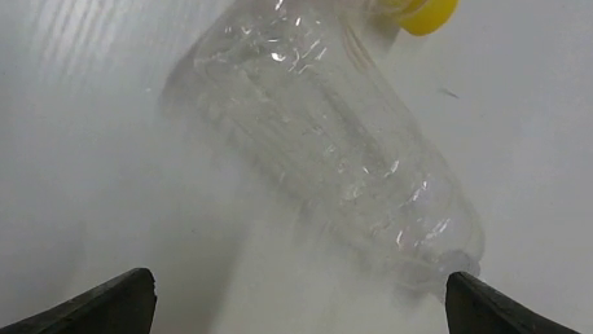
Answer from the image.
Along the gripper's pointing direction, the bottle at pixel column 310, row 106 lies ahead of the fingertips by 13 centimeters.
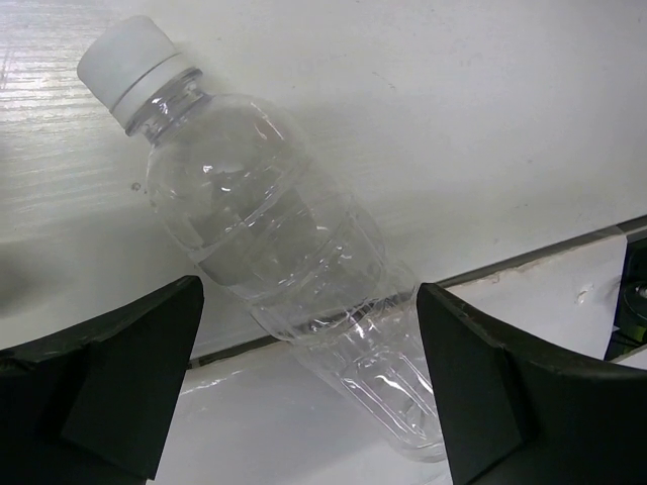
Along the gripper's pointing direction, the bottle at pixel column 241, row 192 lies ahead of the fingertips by 4 centimeters.
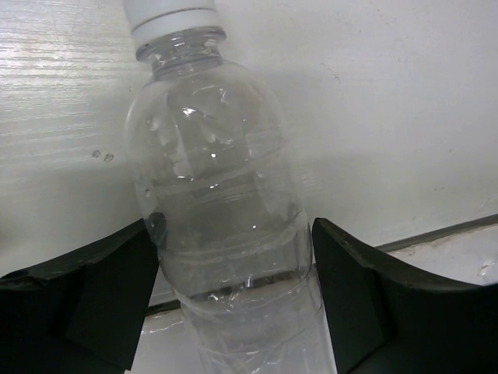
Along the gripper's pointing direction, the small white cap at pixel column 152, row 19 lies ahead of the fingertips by 5 centimeters.
